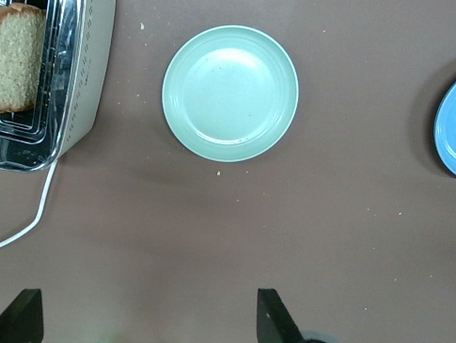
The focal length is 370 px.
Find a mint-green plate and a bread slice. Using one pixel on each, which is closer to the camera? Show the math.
Mint-green plate: pixel (230, 86), depth ≈ 54.5 cm
Bread slice: pixel (7, 65), depth ≈ 34.7 cm
Compare the depths: 34.7 < 54.5
Closer to the camera: bread slice
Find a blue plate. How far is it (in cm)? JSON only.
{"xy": [454, 117], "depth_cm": 54.3}
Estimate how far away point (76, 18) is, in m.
0.360
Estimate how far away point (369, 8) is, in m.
0.513
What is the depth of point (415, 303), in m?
0.649
